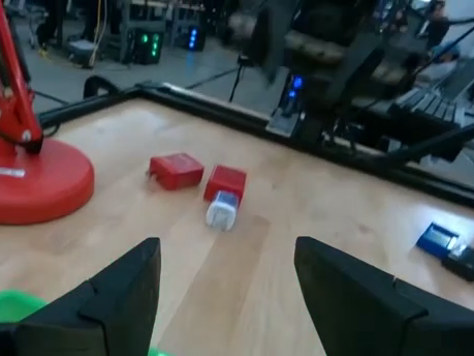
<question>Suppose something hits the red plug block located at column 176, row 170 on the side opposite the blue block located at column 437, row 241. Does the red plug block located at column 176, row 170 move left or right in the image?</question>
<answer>right</answer>
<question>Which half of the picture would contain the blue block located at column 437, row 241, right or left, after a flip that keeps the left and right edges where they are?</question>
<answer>right</answer>
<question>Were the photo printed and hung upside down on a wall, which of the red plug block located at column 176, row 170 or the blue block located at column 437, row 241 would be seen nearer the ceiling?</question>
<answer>the blue block</answer>
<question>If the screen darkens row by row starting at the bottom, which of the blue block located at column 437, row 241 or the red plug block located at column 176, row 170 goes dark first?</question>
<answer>the blue block</answer>
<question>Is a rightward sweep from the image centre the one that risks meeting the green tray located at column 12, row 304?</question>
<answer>no</answer>
